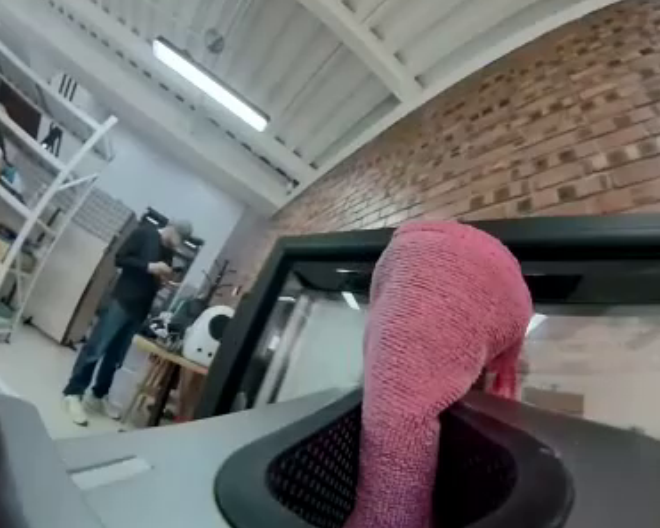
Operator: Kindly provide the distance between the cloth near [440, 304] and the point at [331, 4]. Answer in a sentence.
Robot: In the real scene, the cloth near [440, 304] and the point at [331, 4] are separated by 207.9 cm, point to point.
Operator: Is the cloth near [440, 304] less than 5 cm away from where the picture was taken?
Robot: no
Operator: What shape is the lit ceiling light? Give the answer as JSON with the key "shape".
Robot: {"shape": "long, thin rectangle"}
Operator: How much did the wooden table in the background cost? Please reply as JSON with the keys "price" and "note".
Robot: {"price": null, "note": "The photo can't show what the table cost."}
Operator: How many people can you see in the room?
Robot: I can see one person.
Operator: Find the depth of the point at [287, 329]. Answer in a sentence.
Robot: Seen from the camera, the point at [287, 329] lies at a depth of 22.7 cm.
